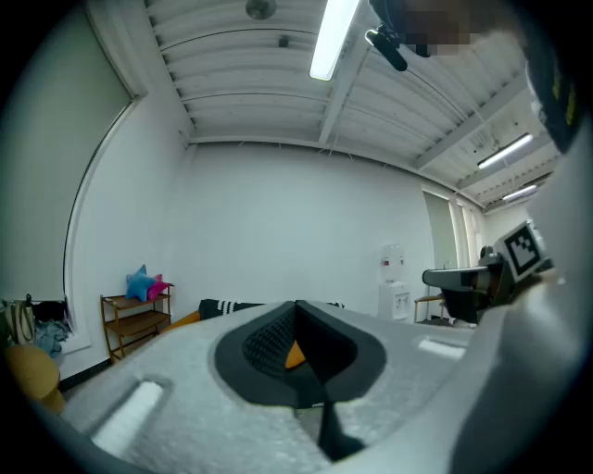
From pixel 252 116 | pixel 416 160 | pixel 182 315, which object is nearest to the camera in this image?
pixel 182 315

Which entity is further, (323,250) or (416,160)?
(416,160)

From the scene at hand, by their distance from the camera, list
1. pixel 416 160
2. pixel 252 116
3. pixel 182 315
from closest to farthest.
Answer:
pixel 182 315, pixel 252 116, pixel 416 160

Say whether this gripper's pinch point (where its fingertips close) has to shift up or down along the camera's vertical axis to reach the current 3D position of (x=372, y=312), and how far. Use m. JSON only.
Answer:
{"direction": "down", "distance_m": 0.946}

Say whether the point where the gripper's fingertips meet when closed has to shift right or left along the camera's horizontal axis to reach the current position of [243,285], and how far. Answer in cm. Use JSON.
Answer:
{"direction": "left", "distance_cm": 58.1}

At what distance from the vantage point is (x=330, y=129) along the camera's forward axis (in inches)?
57.03

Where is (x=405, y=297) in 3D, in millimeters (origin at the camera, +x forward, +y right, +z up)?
(1345, 1299, -748)

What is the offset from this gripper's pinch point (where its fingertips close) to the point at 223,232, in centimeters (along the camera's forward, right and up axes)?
(135.8, -83.0, 8.2)

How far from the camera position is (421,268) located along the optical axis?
1793 millimetres

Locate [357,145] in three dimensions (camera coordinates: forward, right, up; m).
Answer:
(1.774, 0.896, 1.335)

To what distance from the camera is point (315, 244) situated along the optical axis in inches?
63.10

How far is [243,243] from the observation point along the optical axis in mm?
1483

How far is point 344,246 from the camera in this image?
65.09 inches

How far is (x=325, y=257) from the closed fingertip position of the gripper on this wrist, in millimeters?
1531

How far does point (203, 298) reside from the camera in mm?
1293

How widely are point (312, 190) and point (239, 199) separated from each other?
91.5 centimetres

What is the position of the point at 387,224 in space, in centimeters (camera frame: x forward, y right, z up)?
(182.6, 132.5, 15.9)

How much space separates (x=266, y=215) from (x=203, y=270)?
95.2 centimetres

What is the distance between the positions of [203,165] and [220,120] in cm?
64.4

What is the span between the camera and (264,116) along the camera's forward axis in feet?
4.69

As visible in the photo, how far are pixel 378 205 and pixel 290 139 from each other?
1541mm

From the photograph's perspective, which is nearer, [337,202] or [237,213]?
[237,213]

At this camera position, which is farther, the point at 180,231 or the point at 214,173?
the point at 214,173

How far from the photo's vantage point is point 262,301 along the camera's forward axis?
1.39 meters

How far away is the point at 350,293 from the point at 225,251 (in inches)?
60.23

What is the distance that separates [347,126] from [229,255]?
223.2 centimetres

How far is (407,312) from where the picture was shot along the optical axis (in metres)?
1.32
